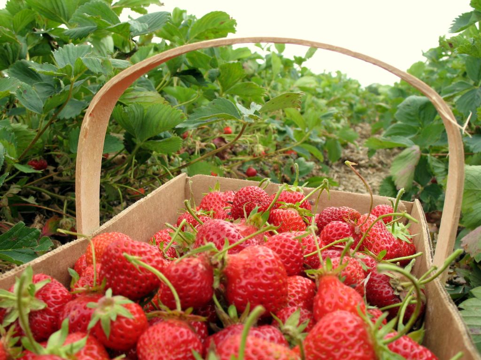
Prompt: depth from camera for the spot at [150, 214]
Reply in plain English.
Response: The spot at [150, 214] is at a depth of 0.526 meters.

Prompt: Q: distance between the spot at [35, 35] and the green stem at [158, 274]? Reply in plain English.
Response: The distance of the spot at [35, 35] from the green stem at [158, 274] is about 0.367 meters.

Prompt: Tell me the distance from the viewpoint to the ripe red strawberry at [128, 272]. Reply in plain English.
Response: The ripe red strawberry at [128, 272] sits 0.358 meters from the camera.

